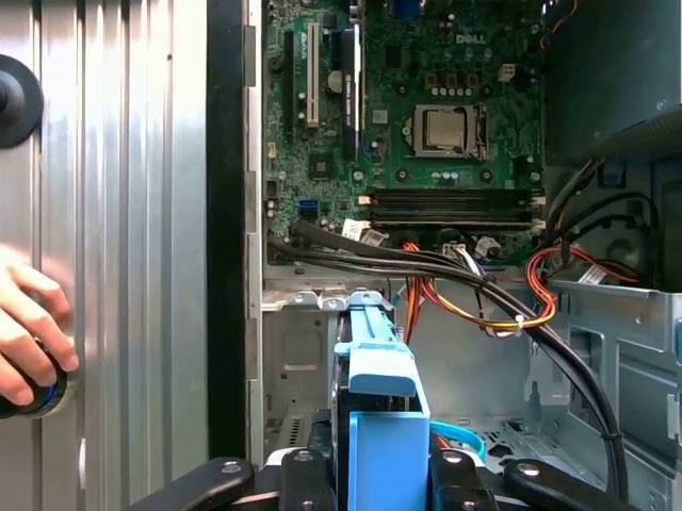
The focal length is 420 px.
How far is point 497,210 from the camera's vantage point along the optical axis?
1.190 feet

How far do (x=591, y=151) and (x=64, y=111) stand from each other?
1.503 ft

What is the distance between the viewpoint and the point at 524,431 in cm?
37.6

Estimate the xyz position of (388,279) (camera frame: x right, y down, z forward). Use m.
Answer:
(0.036, 0.014, 0.321)

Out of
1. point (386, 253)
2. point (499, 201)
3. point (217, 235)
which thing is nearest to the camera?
point (217, 235)

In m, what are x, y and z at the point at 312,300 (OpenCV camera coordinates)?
(-0.016, 0.022, 0.228)

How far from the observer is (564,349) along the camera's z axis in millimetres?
279

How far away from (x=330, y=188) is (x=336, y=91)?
8.4cm

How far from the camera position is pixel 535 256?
0.344 m

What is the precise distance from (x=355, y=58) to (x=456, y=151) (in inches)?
4.80

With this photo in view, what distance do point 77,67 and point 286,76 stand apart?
0.196 m

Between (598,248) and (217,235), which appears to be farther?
(598,248)

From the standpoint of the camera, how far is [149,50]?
384 mm

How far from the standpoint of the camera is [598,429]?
0.294 metres

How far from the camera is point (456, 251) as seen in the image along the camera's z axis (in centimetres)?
34.2

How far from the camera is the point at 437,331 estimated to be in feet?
1.276

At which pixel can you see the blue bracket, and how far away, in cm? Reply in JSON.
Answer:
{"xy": [386, 452], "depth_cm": 10.7}

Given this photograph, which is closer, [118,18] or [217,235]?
[217,235]
